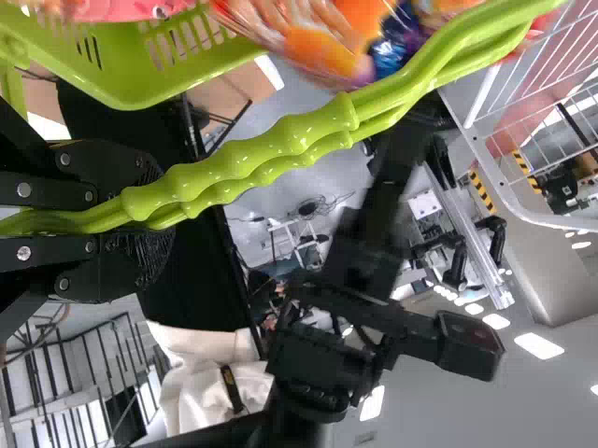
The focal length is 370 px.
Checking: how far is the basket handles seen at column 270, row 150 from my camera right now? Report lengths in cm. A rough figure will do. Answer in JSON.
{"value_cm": 14}
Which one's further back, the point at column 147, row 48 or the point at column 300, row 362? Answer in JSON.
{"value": "point at column 147, row 48"}
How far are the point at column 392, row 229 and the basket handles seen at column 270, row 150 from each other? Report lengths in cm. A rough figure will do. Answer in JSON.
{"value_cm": 15}
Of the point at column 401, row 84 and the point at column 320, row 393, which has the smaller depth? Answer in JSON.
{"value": "point at column 401, row 84"}
